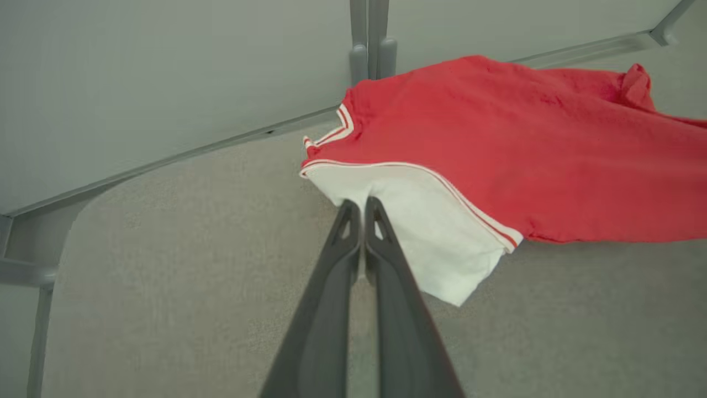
Question: How far away does the spot at pixel (102,247) sit from the point where this was shot?
a: 162 mm
b: 282 mm
Answer: b

Question: Depth ordering question: the spot at pixel (459,355) in front of the spot at pixel (176,130) relative to the camera?
a: Yes
b: No
Answer: a

Question: So how far away from us is the spot at pixel (202,379) in this picture?
a: 66 mm
b: 121 mm
c: 224 mm
Answer: c

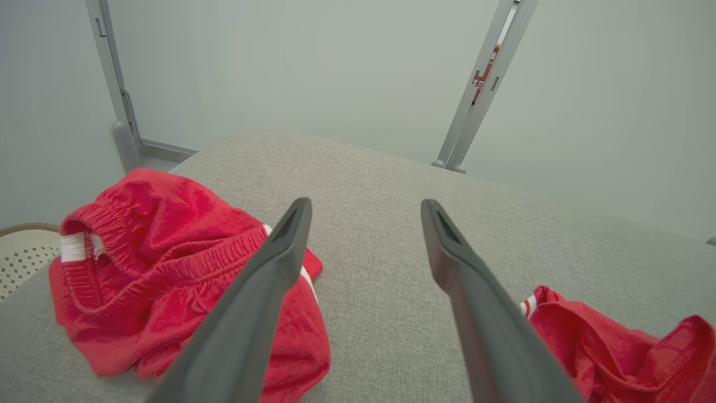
Question: How far away does the spot at pixel (586,152) sit from the point where this was shot?
a: 448 mm
b: 753 mm
Answer: b

Question: Depth ordering question: the spot at pixel (644,228) in front of the spot at pixel (602,150) relative to the camera?
a: No
b: Yes
Answer: b

Question: So how far away from us is the red shorts at (140,269) in this picture?
a: 111 mm
b: 294 mm
c: 68 mm
d: 181 mm
Answer: d

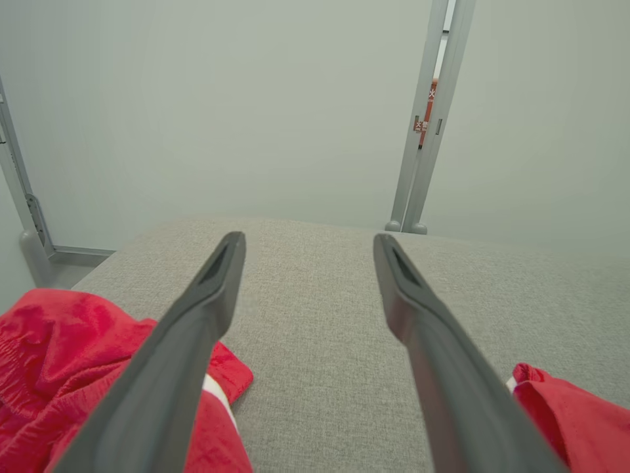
Question: How far away does the spot at pixel (202,352) sit from the point where this was shot?
a: 108 mm
b: 47 mm
c: 71 mm
Answer: c

Question: Depth ordering question: the spot at pixel (291,43) in front of the spot at pixel (385,219) relative to the camera?
a: No
b: Yes
Answer: b

Question: So how far away from us is the spot at pixel (557,239) in this picture?
a: 1485 mm
b: 845 mm
c: 480 mm
d: 273 mm
Answer: b

